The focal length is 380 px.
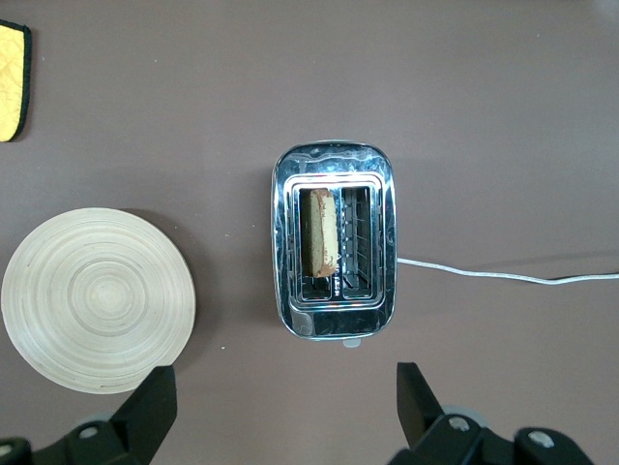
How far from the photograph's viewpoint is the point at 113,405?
0.648 metres

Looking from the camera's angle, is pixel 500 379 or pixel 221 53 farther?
pixel 500 379

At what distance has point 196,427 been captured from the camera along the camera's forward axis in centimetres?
65.6

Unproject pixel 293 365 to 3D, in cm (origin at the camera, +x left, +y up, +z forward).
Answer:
(3.2, -23.1, 65.5)

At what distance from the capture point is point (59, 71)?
599 mm

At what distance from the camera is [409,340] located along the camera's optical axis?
662 mm

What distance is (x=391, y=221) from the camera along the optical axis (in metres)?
0.465

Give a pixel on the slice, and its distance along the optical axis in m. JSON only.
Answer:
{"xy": [320, 232], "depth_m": 0.430}

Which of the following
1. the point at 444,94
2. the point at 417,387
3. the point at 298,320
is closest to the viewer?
the point at 417,387

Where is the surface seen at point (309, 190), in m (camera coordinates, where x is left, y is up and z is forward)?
(0.002, 0.054, 0.466)

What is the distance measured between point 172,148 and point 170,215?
11.1 cm

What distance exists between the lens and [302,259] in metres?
0.478

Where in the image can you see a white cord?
(503, 276)

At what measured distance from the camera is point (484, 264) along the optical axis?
2.158 ft

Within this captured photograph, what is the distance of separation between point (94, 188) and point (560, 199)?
802 mm

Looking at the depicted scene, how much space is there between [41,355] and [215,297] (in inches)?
11.41

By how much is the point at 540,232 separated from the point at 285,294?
0.484m

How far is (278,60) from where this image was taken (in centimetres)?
61.5

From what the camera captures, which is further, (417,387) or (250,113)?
(250,113)
